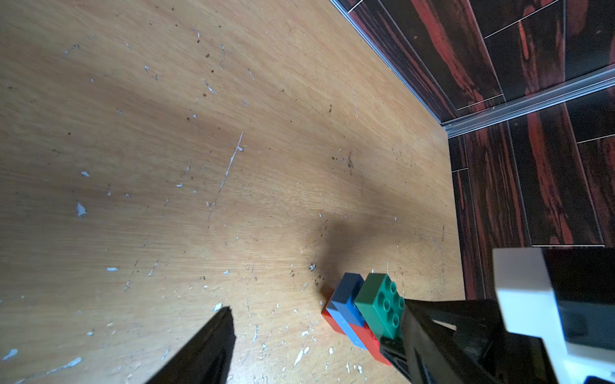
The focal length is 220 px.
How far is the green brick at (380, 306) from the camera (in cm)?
19.4
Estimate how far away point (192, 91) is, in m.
0.187
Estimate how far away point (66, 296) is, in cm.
12.3
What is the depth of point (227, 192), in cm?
19.4
